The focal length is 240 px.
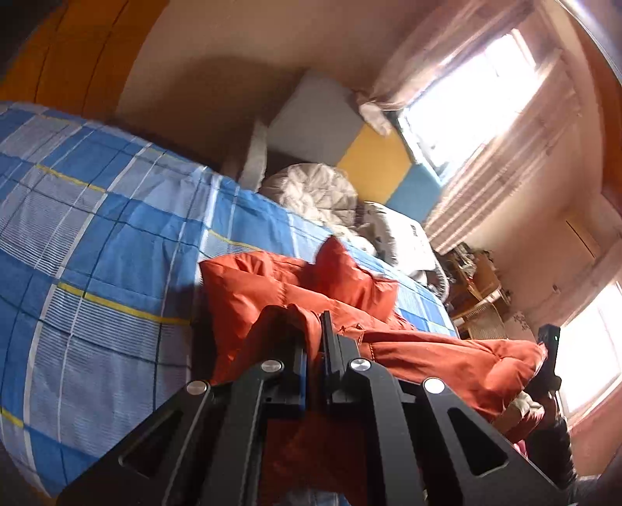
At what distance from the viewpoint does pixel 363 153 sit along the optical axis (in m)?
1.062

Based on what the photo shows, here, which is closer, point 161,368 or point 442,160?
point 161,368

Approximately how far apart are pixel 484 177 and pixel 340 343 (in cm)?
180.9

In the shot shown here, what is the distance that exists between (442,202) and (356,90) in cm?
91.5

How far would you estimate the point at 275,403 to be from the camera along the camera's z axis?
0.064 metres

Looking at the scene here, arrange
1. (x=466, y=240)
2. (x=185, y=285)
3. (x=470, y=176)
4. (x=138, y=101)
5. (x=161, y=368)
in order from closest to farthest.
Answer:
(x=161, y=368), (x=185, y=285), (x=138, y=101), (x=470, y=176), (x=466, y=240)

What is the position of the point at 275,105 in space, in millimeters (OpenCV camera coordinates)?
(-157, -709, 927)

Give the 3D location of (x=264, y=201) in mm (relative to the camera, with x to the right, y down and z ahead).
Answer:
(-89, -117, 460)

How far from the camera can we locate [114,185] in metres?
0.244

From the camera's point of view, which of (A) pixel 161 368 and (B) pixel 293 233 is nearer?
(A) pixel 161 368

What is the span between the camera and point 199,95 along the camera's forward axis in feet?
3.120

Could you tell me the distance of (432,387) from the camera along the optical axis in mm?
61

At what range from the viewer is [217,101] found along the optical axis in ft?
3.269

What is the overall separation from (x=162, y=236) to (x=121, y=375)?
0.177 meters

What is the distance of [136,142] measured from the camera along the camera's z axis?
317 millimetres

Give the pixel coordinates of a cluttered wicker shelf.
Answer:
(478,287)

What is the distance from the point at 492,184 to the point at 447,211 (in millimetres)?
450

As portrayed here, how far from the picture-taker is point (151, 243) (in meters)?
0.244
